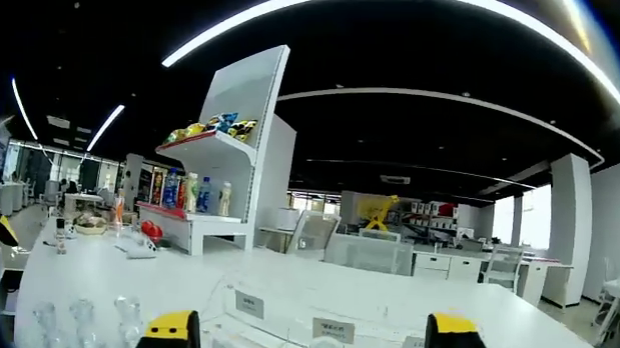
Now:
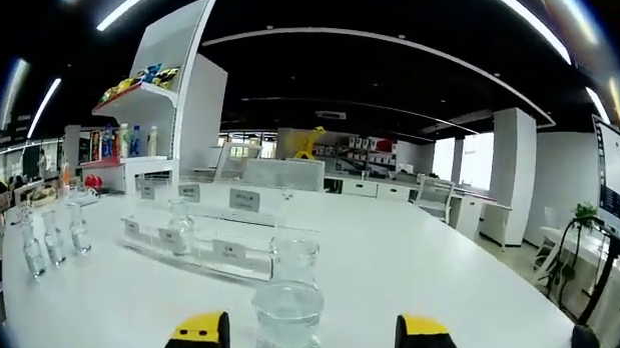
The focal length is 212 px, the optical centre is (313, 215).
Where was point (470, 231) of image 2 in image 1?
[535, 298]
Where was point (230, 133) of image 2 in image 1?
[294, 192]
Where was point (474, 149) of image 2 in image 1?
[532, 206]
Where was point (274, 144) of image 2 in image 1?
[337, 206]
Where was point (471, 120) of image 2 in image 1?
[529, 175]
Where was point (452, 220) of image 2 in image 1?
[519, 289]
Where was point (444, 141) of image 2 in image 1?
[503, 201]
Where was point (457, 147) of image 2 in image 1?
[516, 206]
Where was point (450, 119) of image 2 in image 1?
[509, 177]
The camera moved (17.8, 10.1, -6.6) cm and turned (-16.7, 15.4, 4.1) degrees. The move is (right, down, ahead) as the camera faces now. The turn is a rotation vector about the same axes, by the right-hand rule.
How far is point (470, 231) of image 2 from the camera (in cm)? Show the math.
In image 1: (535, 298)
Lens distortion: too large to triangulate
Depth ≈ 232.9 cm
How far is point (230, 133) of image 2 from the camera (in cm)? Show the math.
In image 1: (294, 192)
Lens distortion: too large to triangulate
Depth ≈ 534.5 cm
